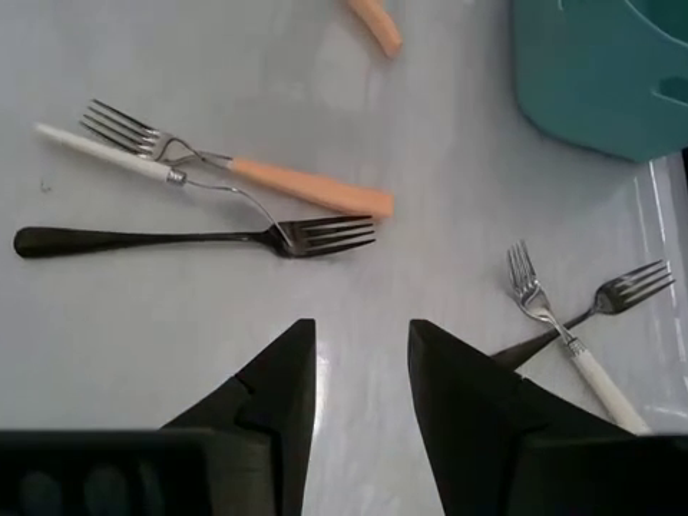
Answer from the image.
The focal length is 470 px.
Need to move the gripper away from the orange-handled fork @ <152, 144> — which way sideways should it go?
[A] right [B] left
-> [A] right
In the camera's frame, what displacement brings the black-handled fork @ <331, 235> to where the orange-handled fork @ <152, 144> is? Give left/right, up/down and forward/back.
[A] 115 millimetres to the left, 59 millimetres down, 4 millimetres back [B] 115 millimetres to the right, 59 millimetres down, 4 millimetres back [C] 115 millimetres to the left, 59 millimetres up, 4 millimetres back [D] 115 millimetres to the right, 59 millimetres up, 4 millimetres back
-> [C] 115 millimetres to the left, 59 millimetres up, 4 millimetres back
